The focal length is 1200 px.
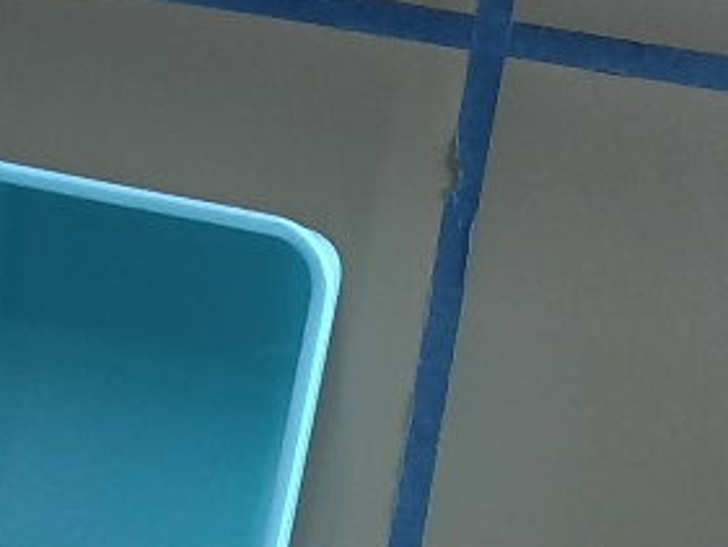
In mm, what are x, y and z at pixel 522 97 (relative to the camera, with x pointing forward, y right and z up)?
(345, 46, 51)

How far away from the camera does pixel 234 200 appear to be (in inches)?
13.99

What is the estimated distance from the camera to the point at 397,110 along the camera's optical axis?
0.349m

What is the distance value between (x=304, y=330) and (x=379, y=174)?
0.051 m

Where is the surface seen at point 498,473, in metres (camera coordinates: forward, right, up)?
(0.354, 0.040, -0.060)

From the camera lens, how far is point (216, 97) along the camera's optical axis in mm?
354

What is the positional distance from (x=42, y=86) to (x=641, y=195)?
17.7cm

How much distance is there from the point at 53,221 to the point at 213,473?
87 millimetres

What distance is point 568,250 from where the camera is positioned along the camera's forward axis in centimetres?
34.7

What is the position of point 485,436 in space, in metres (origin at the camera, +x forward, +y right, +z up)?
(0.354, 0.036, -0.049)

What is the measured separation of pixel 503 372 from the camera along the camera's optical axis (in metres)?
0.352

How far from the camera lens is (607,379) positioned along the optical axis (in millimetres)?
349

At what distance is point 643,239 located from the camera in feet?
1.132

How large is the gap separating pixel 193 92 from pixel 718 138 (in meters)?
0.153

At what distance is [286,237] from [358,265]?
23 mm

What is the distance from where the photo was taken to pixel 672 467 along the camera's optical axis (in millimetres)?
349

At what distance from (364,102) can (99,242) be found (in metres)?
0.087

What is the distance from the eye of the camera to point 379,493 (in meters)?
0.358
